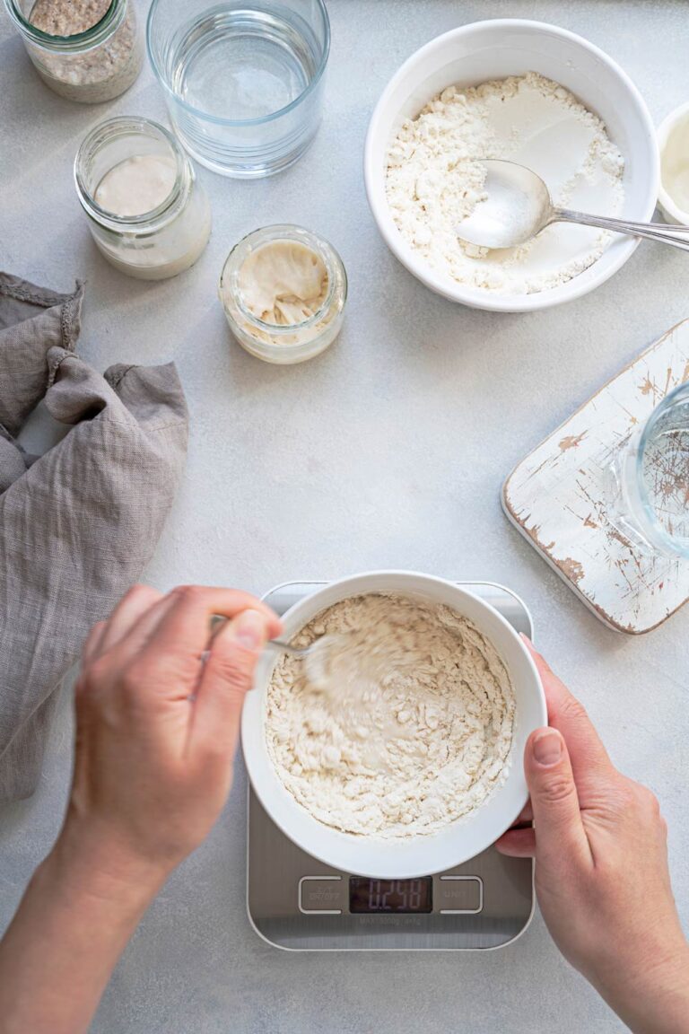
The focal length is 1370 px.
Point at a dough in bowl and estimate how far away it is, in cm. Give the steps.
Location: (391, 719)
Opposite edges: (280, 779), (499, 659)
Size in the image = sqrt((499 - 280)^2 + (779 - 659)^2) = 250 px
Real size ≈ 14.0 cm
Distance = focal length * real size / size in the image = 1370 * 14.0 / 250 = 76.7 cm
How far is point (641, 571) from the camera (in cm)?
83.6
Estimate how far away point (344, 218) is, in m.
0.87
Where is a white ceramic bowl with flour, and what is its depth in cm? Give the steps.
Location: (415, 845)
Opposite edges: (347, 871), (463, 590)
Size in the image = sqrt((463 - 347)^2 + (871 - 590)^2) = 304 px
Real size ≈ 16.3 cm
Distance = focal length * real size / size in the image = 1370 * 16.3 / 304 = 73.5 cm
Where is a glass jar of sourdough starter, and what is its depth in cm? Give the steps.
Location: (141, 198)
Opposite edges: (108, 120), (176, 276)
Size in the image = sqrt((176 - 108)^2 + (276 - 120)^2) = 170 px
Real size ≈ 10.3 cm
Distance = focal length * real size / size in the image = 1370 * 10.3 / 170 = 83.0 cm
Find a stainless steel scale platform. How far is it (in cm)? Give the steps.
Location: (383, 905)
Opposite edges: (343, 948), (523, 604)
Size in the image = sqrt((523 - 343)^2 + (948 - 604)^2) = 388 px
Real size ≈ 22.7 cm
Distance = focal length * real size / size in the image = 1370 * 22.7 / 388 = 80.2 cm
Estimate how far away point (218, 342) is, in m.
0.86
